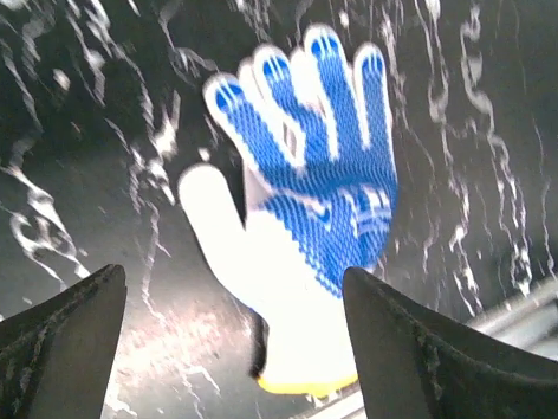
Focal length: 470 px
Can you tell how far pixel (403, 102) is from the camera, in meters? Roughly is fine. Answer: 0.35
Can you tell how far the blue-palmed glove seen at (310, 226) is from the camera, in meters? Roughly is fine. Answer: 0.25
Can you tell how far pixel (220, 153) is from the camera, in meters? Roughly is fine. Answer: 0.29
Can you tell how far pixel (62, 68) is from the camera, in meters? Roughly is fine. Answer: 0.24
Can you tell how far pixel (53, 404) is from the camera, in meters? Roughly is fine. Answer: 0.09
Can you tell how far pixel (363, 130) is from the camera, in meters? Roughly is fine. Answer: 0.32
